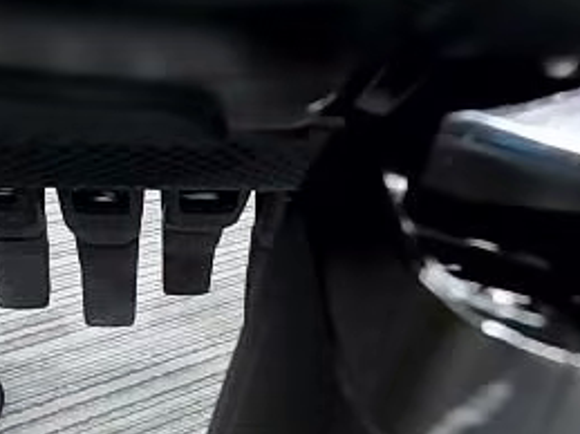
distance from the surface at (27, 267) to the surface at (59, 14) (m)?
0.120

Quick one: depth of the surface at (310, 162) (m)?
0.081

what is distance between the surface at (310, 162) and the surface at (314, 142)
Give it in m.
0.005

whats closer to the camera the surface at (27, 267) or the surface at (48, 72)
surface at (48, 72)

